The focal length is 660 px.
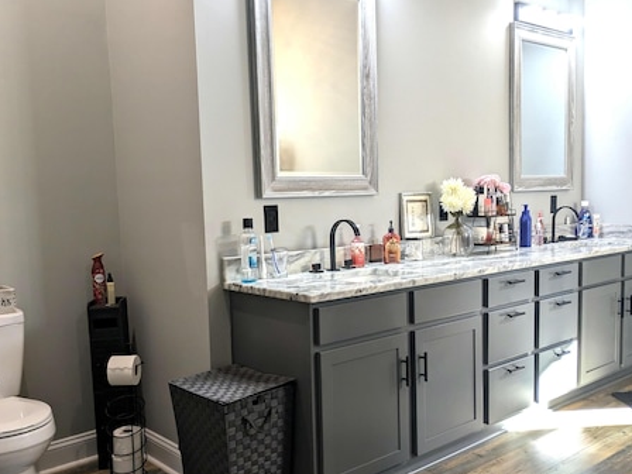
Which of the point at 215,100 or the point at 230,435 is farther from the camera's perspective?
the point at 215,100

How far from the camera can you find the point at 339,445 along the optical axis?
233 cm

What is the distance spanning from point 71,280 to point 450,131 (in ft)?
6.68

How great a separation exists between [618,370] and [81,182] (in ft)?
10.1

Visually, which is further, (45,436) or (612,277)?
(612,277)

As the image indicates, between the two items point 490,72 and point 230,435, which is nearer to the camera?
point 230,435

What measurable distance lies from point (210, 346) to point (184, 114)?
3.01 feet

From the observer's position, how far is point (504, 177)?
12.6 ft

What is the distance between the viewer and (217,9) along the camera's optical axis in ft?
8.59

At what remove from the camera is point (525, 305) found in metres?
3.08

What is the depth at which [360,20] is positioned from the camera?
3086 mm

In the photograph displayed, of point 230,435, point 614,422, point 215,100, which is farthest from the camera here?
point 614,422

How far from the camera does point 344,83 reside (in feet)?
9.98

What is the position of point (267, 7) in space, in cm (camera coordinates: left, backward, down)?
(20, -274, -93)

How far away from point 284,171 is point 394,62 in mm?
898

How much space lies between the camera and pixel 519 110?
3.90 m

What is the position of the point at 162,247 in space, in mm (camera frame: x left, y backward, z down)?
(648, -2825, 46)

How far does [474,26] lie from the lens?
364 centimetres

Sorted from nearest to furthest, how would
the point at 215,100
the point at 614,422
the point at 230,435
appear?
the point at 230,435
the point at 215,100
the point at 614,422

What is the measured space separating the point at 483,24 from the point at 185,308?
89.8 inches

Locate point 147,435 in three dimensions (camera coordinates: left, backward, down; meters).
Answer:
(0.77, -3.01, 0.91)

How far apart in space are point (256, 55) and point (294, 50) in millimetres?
212

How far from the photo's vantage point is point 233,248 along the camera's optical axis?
2661 mm
